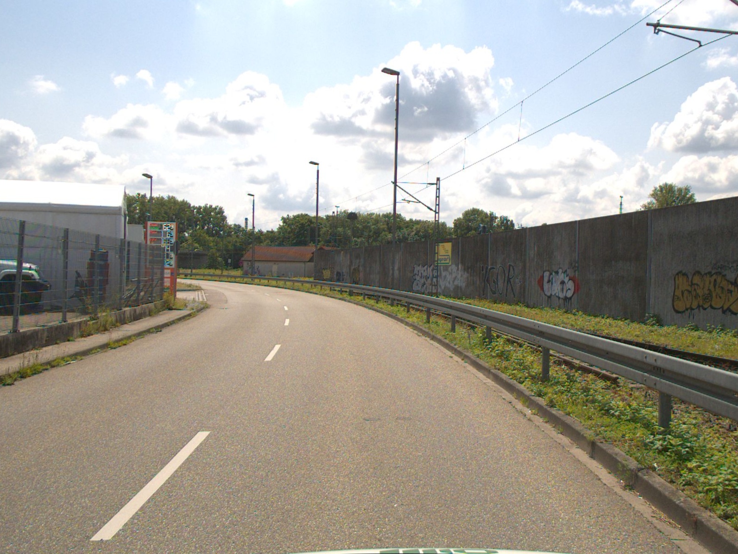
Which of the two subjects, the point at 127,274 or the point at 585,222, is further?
the point at 585,222

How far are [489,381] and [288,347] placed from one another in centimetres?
551

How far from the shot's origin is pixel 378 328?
19.3m

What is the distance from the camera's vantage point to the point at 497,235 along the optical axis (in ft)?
141

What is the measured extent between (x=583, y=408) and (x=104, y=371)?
7.43 m

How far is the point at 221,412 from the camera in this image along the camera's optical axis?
7.93 m

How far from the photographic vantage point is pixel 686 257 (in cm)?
2470

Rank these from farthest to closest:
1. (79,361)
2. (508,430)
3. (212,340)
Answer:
1. (212,340)
2. (79,361)
3. (508,430)

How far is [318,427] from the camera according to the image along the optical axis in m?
7.12

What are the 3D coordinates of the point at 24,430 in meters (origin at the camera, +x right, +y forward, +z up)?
(-3.33, 7.36, -1.41)

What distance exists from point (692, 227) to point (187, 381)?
1958 centimetres

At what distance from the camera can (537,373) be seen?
1027 centimetres

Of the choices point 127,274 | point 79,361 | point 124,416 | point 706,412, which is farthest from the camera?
point 127,274

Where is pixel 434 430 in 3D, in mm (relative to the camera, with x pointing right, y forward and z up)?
(619, 6975, -1377)

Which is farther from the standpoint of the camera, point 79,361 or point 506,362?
point 79,361

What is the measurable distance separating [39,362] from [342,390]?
554 cm

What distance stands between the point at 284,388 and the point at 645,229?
21.2 meters

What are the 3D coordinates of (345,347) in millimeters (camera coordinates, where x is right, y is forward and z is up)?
(-462, 14521, -1315)

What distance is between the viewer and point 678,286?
24955 millimetres

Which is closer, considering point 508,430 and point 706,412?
point 706,412

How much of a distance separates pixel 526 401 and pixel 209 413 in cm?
356

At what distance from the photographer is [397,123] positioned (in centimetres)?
3349

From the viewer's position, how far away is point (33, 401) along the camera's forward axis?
901 cm
